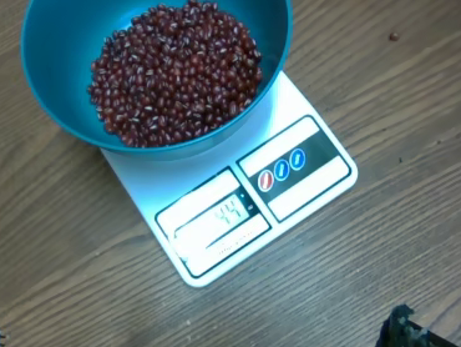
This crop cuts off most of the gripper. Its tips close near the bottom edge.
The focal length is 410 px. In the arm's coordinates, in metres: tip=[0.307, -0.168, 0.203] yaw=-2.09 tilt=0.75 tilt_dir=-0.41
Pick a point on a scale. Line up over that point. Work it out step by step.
Scale: at (219, 199)
Spot straight below the gripper: (218, 322)
Gap right in the picture ≈ 0.002 m
Gap up in the picture ≈ 0.087 m
Picture right, in the arm's axes = (cos(yaw), sin(yaw)) = (cos(-2.09), sin(-2.09)) = (-0.496, -0.868)
Picture up, in the arm's axes = (-sin(yaw), cos(yaw)) = (0.868, -0.496)
Move = gap right × picture right + gap up × picture up = 0.002 × (-0.496, -0.868) + 0.087 × (0.868, -0.496) = (0.075, -0.045) m
Goal = tip + move = (0.307, -0.168) + (0.075, -0.045) = (0.382, -0.213) m
Length of the move = √(0.075² + (-0.045)²) = 0.087 m
Already lined up (within 0.02 m)? 0.087 ≥ 0.02, so no
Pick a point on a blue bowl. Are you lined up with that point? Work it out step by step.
Blue bowl: at (86, 0)
Spot straight below the gripper: (218, 322)
Gap right in the picture ≈ -0.091 m
Gap up in the picture ≈ 0.223 m
Picture right, in the arm's axes = (cos(yaw), sin(yaw)) = (cos(-2.09), sin(-2.09)) = (-0.496, -0.868)
Picture up, in the arm's axes = (-sin(yaw), cos(yaw)) = (0.868, -0.496)
Move = gap right × picture right + gap up × picture up = -0.091 × (-0.496, -0.868) + 0.223 × (0.868, -0.496) = (0.239, -0.032) m
Goal = tip + move = (0.307, -0.168) + (0.239, -0.032) = (0.546, -0.200) m
Length of the move = √(0.239² + (-0.032)²) = 0.241 m
Lined up (within 0.02 m)? 0.241 ≥ 0.02, so no
